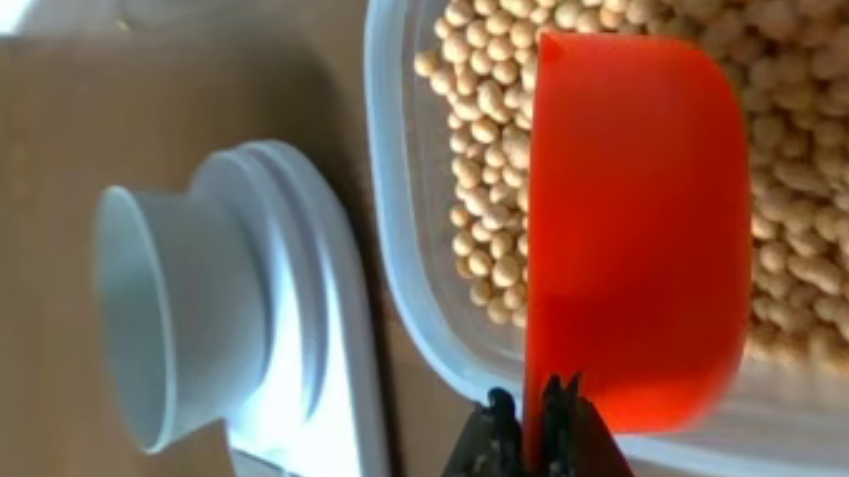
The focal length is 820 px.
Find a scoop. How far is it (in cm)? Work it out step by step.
Position in the image: (636, 146)
Endpoints: (635, 432), (643, 38)
Size in the image = sqrt((643 - 635)^2 + (432 - 38)^2) = 394 px
Real size: about 5.7 cm
Distance = focal length * real size / size in the image = 820 * 5.7 / 394 = 11.9 cm
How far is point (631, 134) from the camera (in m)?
0.110
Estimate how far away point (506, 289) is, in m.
0.195
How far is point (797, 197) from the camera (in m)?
0.144
